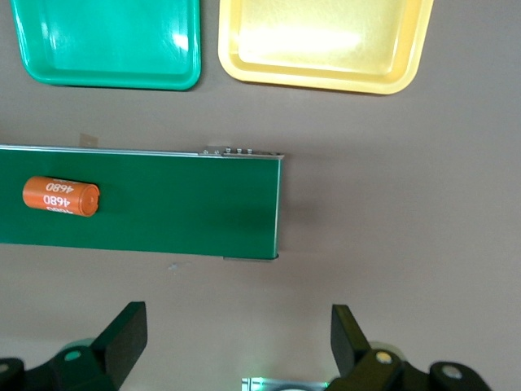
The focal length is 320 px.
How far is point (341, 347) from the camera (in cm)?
12.8
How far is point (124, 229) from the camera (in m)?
0.464
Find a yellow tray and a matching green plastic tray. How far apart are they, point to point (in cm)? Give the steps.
Yellow tray: at (346, 45), depth: about 42.9 cm
Matching green plastic tray: at (124, 44), depth: about 44.5 cm
Difference across the image: about 31.2 cm
Depth difference = 44.5 - 42.9 = 1.6 cm
Distance = sqrt(difference across the image^2 + depth difference^2) = sqrt(31.2^2 + 1.6^2) = 31.2 cm
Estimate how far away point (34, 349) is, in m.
0.645
